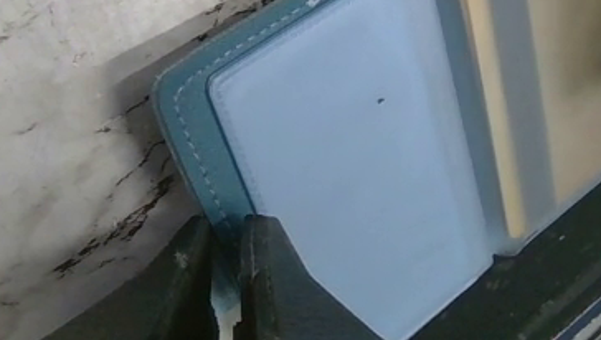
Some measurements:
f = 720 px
Query: distance from camera to the spot at (565, 223)?
Result: about 24.2 cm
Query: Which is further into the scene, the spot at (421, 317) or the spot at (22, 217)?
Result: the spot at (421, 317)
Query: From this vantage point, how far off is the spot at (557, 127)?
Result: about 20.3 cm
